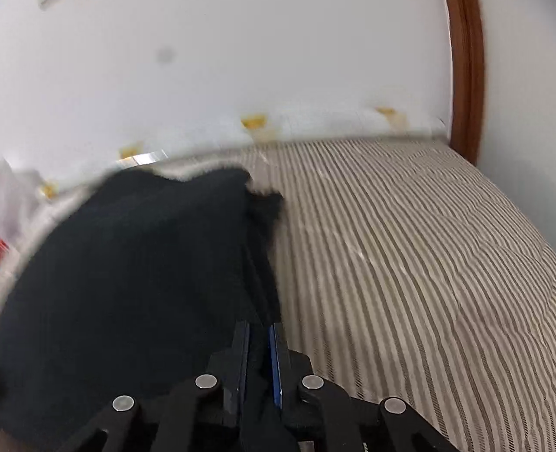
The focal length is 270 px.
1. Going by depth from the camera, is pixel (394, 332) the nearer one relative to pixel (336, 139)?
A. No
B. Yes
B. Yes
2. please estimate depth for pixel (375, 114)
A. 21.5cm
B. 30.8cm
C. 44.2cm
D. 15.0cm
C. 44.2cm
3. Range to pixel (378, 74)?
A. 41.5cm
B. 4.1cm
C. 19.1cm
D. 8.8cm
A. 41.5cm
